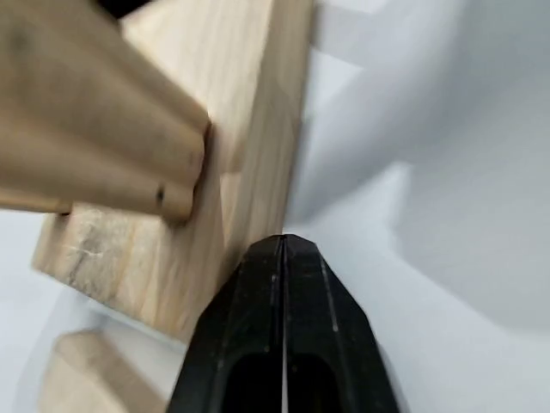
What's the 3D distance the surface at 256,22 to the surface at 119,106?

6.3 cm.

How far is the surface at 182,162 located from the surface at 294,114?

5.6 cm.

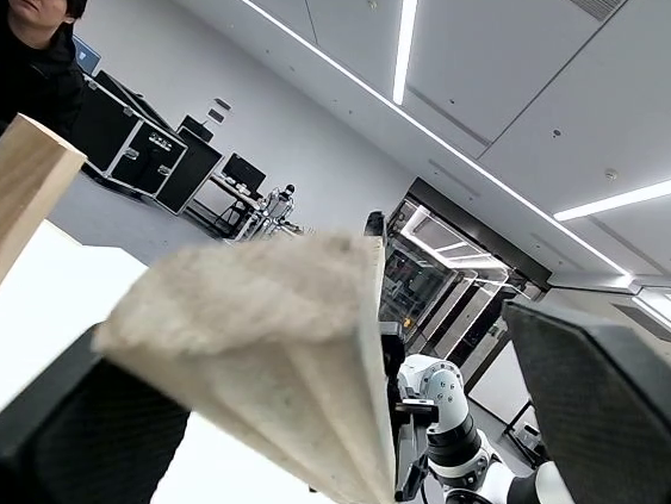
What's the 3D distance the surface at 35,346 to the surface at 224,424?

44.2 cm.

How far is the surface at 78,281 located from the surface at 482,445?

61.1 cm.

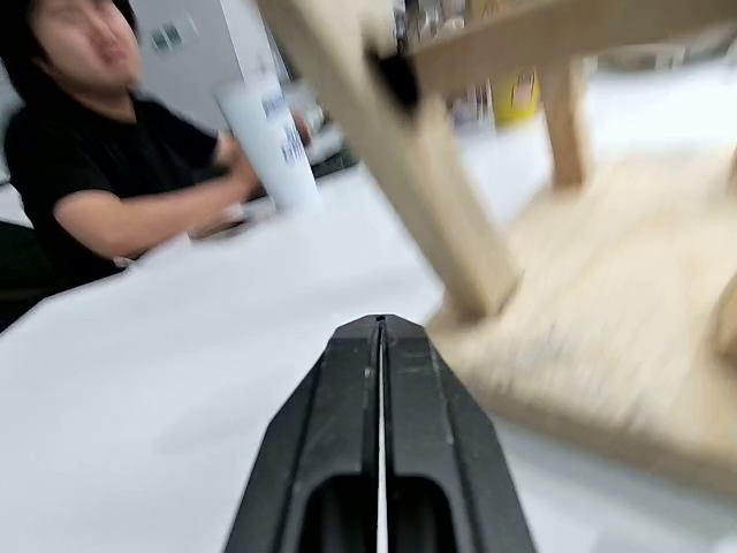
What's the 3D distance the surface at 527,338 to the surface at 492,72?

9.5 cm.

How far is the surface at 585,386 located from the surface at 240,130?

48.6 cm.

